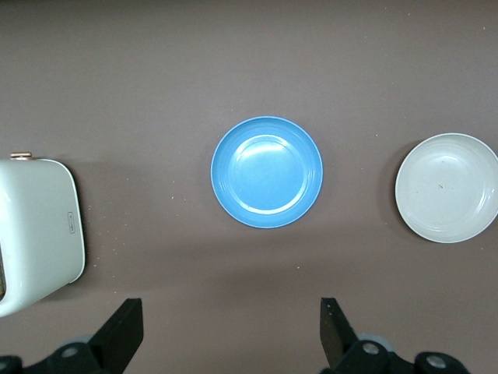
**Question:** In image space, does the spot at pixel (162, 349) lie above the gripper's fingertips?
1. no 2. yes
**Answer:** 1

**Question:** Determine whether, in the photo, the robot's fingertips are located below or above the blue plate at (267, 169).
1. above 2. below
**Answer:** 2

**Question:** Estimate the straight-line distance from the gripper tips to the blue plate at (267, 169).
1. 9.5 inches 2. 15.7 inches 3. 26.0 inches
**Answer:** 2

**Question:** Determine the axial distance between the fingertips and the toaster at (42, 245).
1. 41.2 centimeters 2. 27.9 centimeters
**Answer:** 2

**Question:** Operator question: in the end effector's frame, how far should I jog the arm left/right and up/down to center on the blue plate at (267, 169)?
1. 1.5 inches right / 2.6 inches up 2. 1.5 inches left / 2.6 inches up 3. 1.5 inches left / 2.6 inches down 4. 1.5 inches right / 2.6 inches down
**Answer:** 1

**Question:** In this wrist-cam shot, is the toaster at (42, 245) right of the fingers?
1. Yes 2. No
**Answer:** 2

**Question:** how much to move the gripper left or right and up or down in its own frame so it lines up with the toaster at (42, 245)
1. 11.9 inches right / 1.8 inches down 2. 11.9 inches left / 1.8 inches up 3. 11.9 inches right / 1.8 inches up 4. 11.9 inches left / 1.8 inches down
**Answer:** 4

